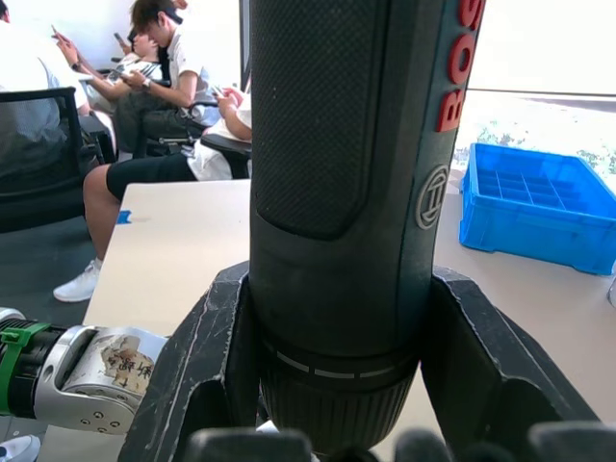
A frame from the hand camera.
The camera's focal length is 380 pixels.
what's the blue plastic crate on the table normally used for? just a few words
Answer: storing and sorting small items
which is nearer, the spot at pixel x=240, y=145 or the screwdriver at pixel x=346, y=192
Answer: the screwdriver at pixel x=346, y=192
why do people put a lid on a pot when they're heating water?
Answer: the lid keeps heat in so the water boils faster.
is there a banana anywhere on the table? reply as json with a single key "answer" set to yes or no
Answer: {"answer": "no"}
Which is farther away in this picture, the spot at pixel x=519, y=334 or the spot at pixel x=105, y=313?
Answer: the spot at pixel x=105, y=313
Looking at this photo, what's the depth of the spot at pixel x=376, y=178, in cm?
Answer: 5.7 cm
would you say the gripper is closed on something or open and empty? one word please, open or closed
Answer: closed
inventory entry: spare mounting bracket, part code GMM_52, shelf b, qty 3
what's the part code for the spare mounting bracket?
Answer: the part code is GMM_52.
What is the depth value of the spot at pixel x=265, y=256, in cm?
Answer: 6.9 cm
